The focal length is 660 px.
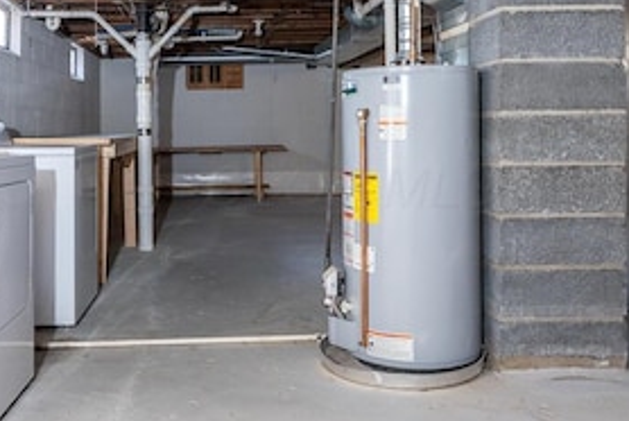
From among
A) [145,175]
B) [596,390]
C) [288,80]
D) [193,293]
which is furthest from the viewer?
[288,80]

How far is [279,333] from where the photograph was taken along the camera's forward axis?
3.10 metres

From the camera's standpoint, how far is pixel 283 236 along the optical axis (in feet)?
19.7

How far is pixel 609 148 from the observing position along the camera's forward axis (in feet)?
8.14

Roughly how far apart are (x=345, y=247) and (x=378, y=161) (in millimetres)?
410

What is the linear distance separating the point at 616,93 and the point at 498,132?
48 cm

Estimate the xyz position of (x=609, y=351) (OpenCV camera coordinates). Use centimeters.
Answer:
(116, 55, 255)

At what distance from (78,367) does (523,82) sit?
2.06 metres

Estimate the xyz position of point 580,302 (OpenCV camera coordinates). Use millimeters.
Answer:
(1034, 352, 2528)

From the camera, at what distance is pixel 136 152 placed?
221 inches

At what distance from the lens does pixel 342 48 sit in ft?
22.2

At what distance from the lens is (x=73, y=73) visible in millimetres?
7337

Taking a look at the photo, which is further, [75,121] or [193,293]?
[75,121]

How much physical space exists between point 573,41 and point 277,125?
731 centimetres

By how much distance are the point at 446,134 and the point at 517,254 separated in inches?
21.5

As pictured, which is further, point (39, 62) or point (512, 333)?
point (39, 62)

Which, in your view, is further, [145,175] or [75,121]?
[75,121]

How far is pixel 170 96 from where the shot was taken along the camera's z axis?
374 inches

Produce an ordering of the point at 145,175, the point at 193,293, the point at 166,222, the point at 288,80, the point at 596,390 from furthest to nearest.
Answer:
the point at 288,80, the point at 166,222, the point at 145,175, the point at 193,293, the point at 596,390

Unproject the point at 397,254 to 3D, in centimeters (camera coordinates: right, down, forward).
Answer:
(31, 16, 244)

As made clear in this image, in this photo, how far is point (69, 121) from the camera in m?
7.05

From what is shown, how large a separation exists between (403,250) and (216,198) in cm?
705

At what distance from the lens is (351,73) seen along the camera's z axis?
255cm
